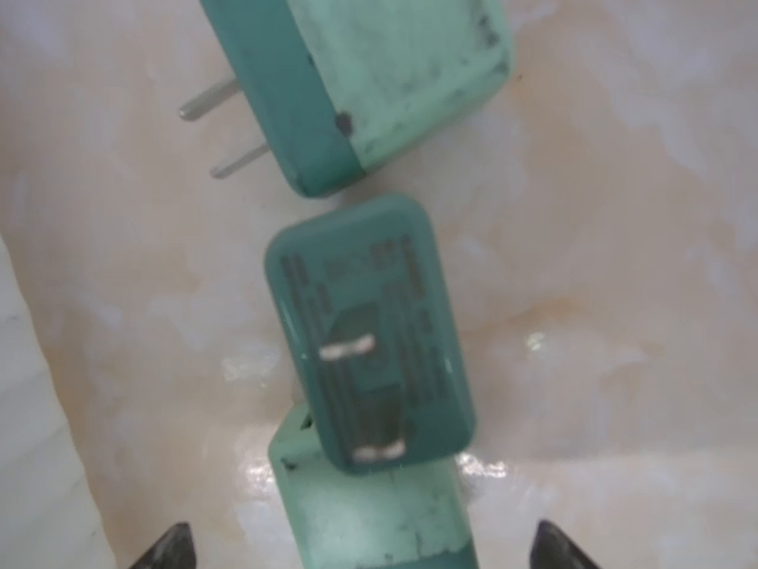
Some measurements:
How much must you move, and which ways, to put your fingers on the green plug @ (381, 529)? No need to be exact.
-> Right: 3mm, up: 15mm and back: 4mm
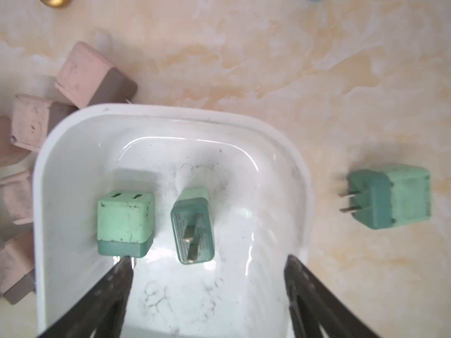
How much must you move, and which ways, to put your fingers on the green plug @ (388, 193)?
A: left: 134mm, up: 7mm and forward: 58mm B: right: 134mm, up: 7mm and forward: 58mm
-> B: right: 134mm, up: 7mm and forward: 58mm
